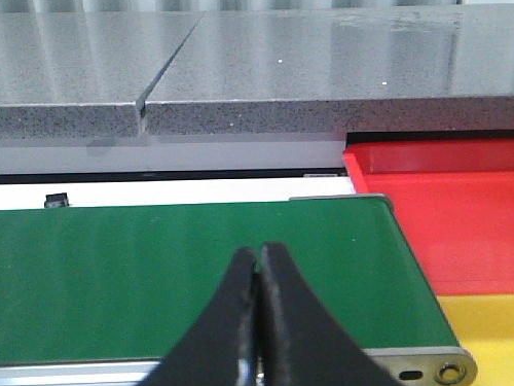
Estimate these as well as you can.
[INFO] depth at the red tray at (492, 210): 49 cm
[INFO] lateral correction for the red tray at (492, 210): right
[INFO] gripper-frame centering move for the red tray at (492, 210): right: 22 cm, down: 16 cm
